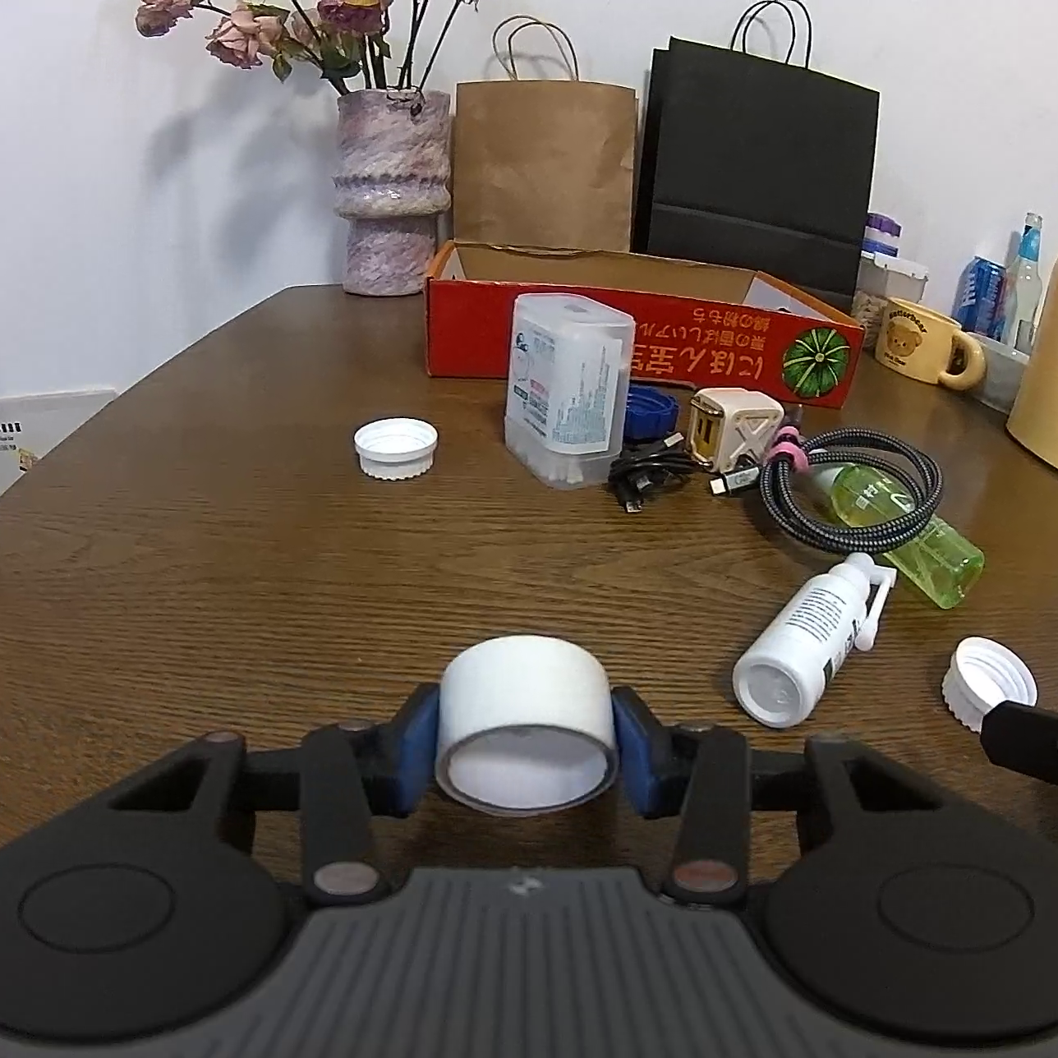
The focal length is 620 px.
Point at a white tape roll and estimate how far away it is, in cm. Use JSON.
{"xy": [524, 691], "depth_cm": 12.9}
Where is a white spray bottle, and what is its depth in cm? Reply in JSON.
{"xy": [811, 650], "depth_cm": 17.1}
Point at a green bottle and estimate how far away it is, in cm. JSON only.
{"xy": [941, 563], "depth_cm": 22.4}
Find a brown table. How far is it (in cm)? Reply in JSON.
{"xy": [204, 576], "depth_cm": 22.3}
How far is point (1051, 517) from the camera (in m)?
0.33
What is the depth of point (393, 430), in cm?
29.9
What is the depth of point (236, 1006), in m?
0.04
